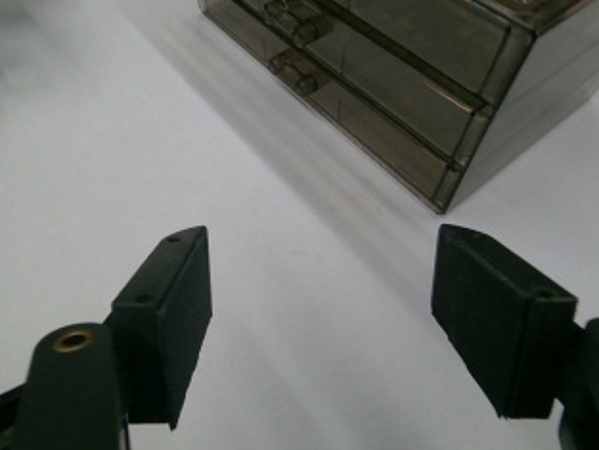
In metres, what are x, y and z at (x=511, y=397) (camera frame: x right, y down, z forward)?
(0.037, 0.030, 0.072)

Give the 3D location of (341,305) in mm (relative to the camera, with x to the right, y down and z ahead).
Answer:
(19, 37, 194)

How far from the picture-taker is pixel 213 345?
0.610ft

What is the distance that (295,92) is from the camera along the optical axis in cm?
25.3

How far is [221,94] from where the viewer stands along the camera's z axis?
0.264 meters

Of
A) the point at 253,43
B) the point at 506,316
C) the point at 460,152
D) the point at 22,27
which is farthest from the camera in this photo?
the point at 22,27

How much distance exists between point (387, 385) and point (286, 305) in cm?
5.6

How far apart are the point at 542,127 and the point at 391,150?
8.2 cm

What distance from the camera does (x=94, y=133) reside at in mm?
251

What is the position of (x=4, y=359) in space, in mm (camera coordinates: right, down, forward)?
(-134, 61, 183)

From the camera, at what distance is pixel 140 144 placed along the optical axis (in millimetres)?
245

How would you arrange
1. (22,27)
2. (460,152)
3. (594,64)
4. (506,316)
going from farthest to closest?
1. (22,27)
2. (594,64)
3. (460,152)
4. (506,316)

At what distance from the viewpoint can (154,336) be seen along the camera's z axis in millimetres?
66

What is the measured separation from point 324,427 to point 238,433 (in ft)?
0.115

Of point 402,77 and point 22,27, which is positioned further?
point 22,27

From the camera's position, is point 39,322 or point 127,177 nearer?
point 39,322

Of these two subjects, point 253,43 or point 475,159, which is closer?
point 475,159

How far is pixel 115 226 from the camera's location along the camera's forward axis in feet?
0.712

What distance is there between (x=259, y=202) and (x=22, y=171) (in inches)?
5.60

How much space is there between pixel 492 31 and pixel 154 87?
0.207 m

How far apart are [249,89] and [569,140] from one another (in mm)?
191

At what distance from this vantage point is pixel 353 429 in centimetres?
16.9

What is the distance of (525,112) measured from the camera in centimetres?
18.1
